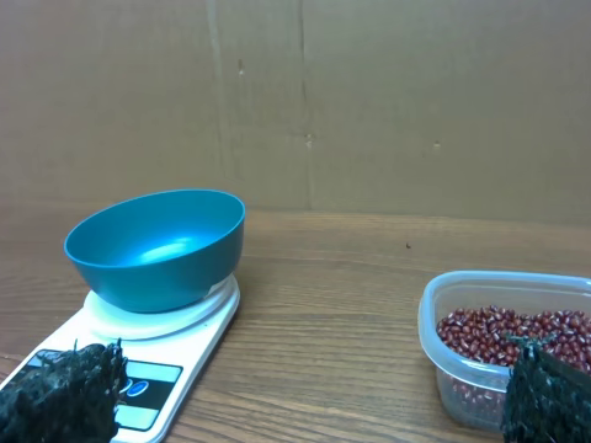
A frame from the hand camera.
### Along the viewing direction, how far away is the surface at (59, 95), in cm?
70.6 centimetres or so.

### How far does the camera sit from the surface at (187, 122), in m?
Depth: 0.656 metres.

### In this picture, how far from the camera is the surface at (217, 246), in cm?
Approximately 35.1 centimetres.

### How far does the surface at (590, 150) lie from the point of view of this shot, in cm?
Close to 50.1 centimetres.

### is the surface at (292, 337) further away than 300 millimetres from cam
yes

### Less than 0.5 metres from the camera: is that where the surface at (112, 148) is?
no

